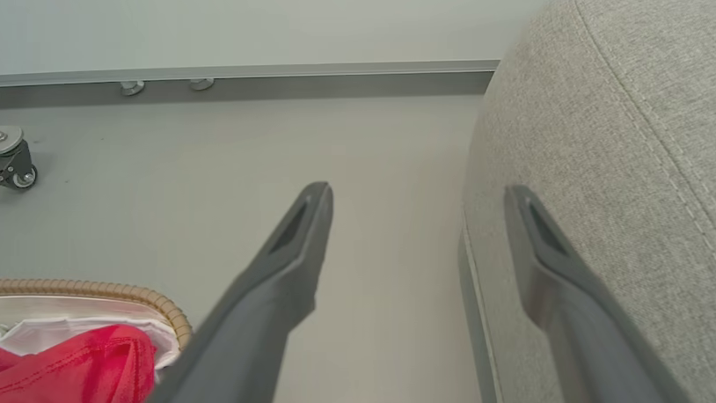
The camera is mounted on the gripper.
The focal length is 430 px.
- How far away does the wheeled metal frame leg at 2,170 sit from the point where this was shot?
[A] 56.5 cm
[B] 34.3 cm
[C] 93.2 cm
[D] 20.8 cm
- A
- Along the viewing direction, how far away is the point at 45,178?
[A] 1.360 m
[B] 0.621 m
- B
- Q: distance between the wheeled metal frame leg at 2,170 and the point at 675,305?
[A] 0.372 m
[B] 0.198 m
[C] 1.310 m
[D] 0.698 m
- D
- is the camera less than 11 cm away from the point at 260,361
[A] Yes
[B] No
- A
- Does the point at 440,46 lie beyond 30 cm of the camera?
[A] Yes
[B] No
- A
